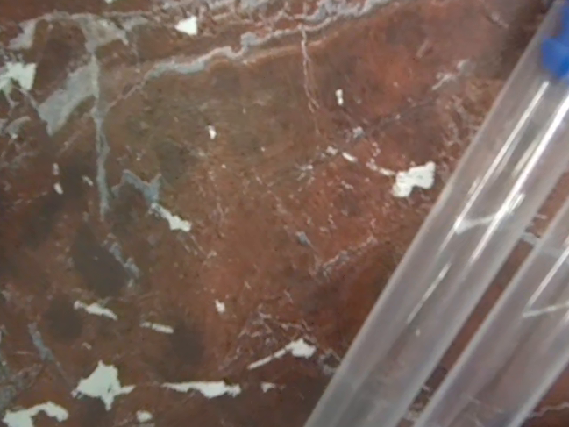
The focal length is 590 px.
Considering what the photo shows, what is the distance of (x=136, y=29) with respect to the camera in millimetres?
116

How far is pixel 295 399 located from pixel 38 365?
0.060 m

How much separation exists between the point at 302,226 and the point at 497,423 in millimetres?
53

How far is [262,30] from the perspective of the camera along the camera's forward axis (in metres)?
0.111

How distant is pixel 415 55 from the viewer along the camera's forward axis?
0.107 m

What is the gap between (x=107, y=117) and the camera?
0.121 m

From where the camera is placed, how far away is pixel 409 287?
0.118 meters

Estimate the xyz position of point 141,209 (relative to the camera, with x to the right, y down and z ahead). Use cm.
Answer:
(-3.0, -0.1, 12.5)

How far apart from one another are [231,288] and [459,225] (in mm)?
48

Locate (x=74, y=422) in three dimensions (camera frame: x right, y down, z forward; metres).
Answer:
(-0.048, 0.044, 0.141)

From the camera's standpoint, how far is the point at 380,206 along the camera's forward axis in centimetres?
11.5

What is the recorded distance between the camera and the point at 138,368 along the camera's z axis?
13.4 centimetres

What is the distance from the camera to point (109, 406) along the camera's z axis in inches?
5.44

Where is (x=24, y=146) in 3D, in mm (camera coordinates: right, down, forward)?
(-56, -14, 126)

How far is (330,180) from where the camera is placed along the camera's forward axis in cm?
11.6

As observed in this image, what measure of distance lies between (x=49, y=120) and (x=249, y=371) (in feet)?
0.214

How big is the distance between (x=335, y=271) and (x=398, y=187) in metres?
0.020

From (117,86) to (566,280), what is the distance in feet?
0.310
